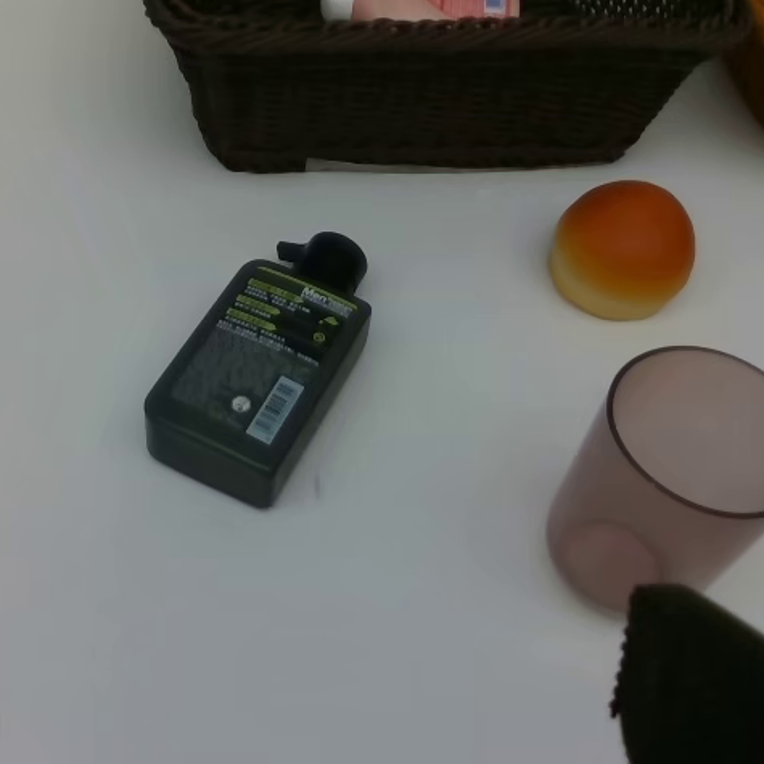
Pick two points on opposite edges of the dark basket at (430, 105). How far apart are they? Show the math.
Physical span: about 24.6 cm
Edge pixels: (187, 82), (681, 82)
Span in pixels = 681 - 187 = 494 px
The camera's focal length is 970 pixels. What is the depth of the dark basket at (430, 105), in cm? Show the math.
Distance = focal length * physical span / span in pixels = 970 * 24.6 / 494 = 48.3 cm
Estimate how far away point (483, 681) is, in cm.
37.4
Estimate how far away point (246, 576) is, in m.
0.393
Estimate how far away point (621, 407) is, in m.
0.352
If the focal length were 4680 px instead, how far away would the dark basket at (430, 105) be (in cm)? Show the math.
Distance = focal length * physical span / span in pixels = 4680 * 24.6 / 494 = 233.1 cm
